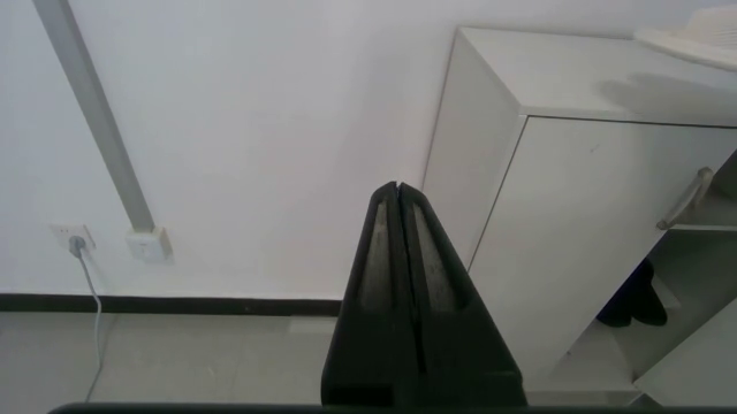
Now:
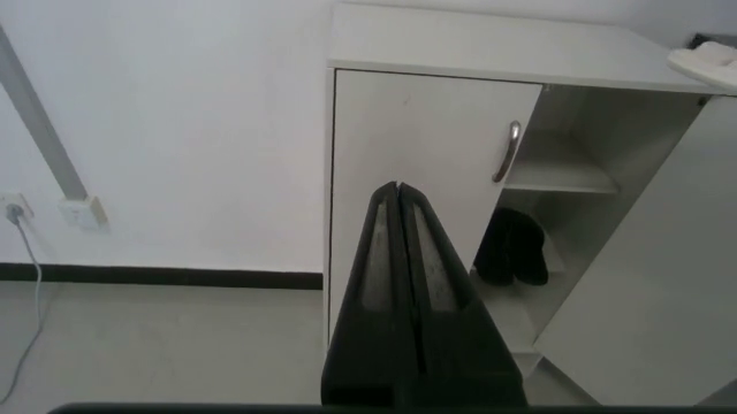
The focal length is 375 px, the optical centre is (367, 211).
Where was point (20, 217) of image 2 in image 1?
[82, 250]
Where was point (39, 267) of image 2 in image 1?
[98, 298]
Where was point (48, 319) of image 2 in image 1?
[109, 354]
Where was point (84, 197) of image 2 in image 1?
[151, 228]
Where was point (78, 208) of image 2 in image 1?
[147, 241]
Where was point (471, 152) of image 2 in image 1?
[645, 199]
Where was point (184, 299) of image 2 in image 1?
[248, 330]
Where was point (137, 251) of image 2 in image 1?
[200, 281]
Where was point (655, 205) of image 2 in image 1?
out of view
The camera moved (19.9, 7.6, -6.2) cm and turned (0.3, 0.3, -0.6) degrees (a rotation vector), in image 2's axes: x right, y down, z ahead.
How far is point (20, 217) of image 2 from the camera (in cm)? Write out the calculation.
Match in image 1: (82, 250)
Lens distortion: small
Corrected for the turn = (82, 250) rotated by (-0.3, -0.3, 0.6) degrees = (78, 249)
Disparity in x = 78 - 20 = 58 px
Pixels from centre = 78 - 367 = -289 px
Depth = (focal length × move right - pixels from centre × move ahead) / disparity = (375 × 19.9 - (-289) × (-6.2)) / 58 = (7462.5 - 1791.8) / 58 = 5670.7 / 58 = 97.8 cm
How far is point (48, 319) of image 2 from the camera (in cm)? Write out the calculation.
Match in image 1: (109, 354)
Lens distortion: small
Corrected for the turn = (109, 354) rotated by (-0.3, -0.3, 0.6) degrees = (104, 354)
Disparity in x = 104 - 48 = 56 px
Pixels from centre = 104 - 367 = -263 px
Depth = (focal length × move right - pixels from centre × move ahead) / disparity = (375 × 19.9 - (-263) × (-6.2)) / 56 = (7462.5 - 1630.6) / 56 = 5831.9 / 56 = 104.1 cm
